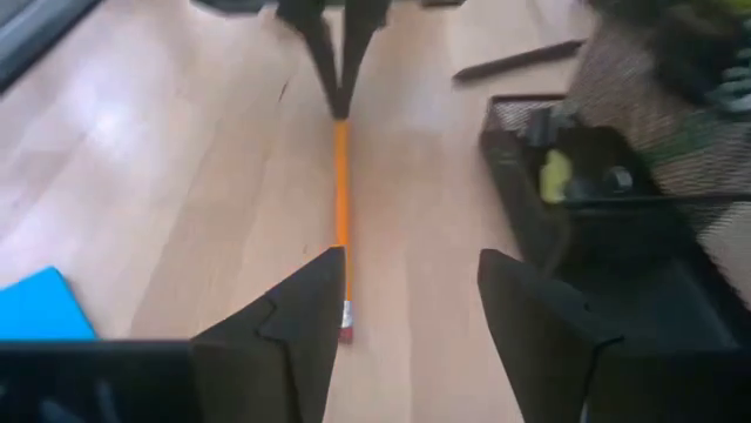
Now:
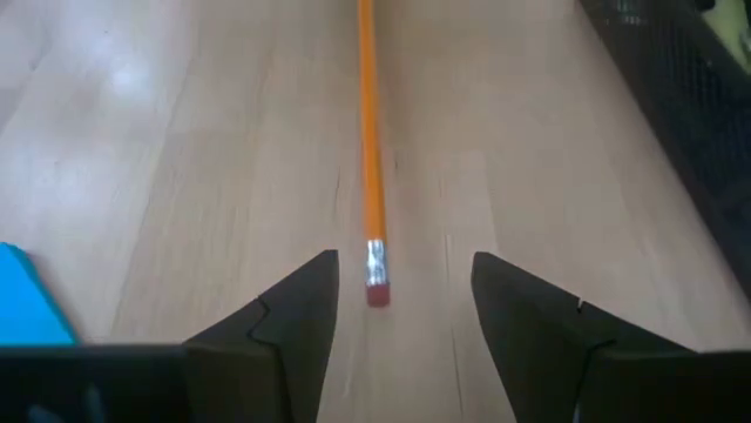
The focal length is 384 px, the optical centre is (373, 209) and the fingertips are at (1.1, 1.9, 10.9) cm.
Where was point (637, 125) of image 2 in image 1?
[508, 237]
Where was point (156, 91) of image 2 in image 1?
[177, 170]
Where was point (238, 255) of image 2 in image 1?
[230, 296]
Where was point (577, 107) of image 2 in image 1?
[473, 223]
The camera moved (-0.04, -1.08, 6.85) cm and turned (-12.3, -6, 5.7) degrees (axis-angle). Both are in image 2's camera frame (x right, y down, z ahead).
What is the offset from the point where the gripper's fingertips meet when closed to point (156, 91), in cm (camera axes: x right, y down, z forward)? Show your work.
In image 1: (177, 170)
Lens distortion: small
Without the rotation = (177, 170) rotated by (12.3, 6, -5.7) degrees = (212, 106)
Parallax in x = 212 - 156 = 56 px
Pixels from centre = 212 - 373 = -161 px
Depth = (focal length · move right - pixels from centre · move ahead) / parallax = (384 · (-0.04) - (-161) · 6.85) / 56 = (-15.36 - (-1102.85)) / 56 = 1087.49 / 56 = 19.4 cm
Right of the camera = (x - centre x) · depth / focal length = (156 - 373) · 19.4 / 384 = -11.0 cm
Down from the camera = (y - centre y) · depth / focal length = (91 - 209) · 19.4 / 384 = -6.0 cm
Offset = (right, down, depth) - fingertips = (-11.0, -6.0, 19.4) - (1.1, 1.9, 10.9) = (-12.1, -7.9, 8.5) cm
Between the fingers? no
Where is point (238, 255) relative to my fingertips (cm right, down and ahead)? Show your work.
In image 1: (230, 296)
Lens distortion: small
Without the rotation = (230, 296) rotated by (12.3, 6, -5.7) degrees = (282, 222)
Parallax in x = 282 - 238 = 44 px
Pixels from centre = 282 - 373 = -91 px
Depth = (focal length · move right - pixels from centre · move ahead) / parallax = (384 · (-0.04) - (-91) · 6.85) / 44 = (-15.36 - (-623.35)) / 44 = 607.99 / 44 = 13.8 cm
Right of the camera = (x - centre x) · depth / focal length = (238 - 373) · 13.8 / 384 = -4.9 cm
Down from the camera = (y - centre y) · depth / focal length = (255 - 209) · 13.8 / 384 = 1.7 cm
Offset = (right, down, depth) - fingertips = (-4.9, 1.7, 13.8) - (1.1, 1.9, 10.9) = (-6.0, -0.2, 2.9) cm
Between the fingers? no
